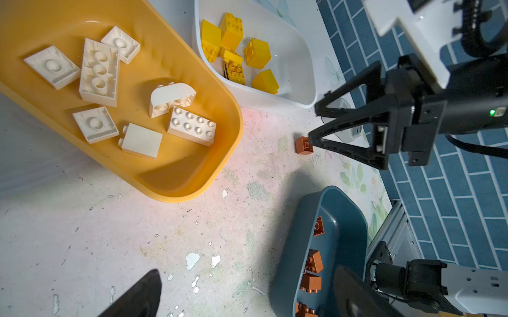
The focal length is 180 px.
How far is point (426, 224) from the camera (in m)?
0.62
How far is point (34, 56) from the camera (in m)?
0.18
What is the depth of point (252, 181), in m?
0.33
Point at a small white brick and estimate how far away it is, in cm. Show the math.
Pixel: (189, 127)
Edges: (188, 139), (196, 115)
Apparent size = sqrt((196 - 188)^2 + (139 - 115)^2) = 25 px
Actual size ≈ 3.6 cm
Distance from the camera = focal length * actual size / apparent size = 180 * 3.6 / 25 = 25.9 cm
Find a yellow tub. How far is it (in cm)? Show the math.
Pixel: (37, 24)
Edges: (71, 142), (161, 16)
Apparent size = sqrt((161 - 71)^2 + (142 - 16)^2) = 155 px
Actual size ≈ 16.7 cm
Distance from the camera = focal length * actual size / apparent size = 180 * 16.7 / 155 = 19.4 cm
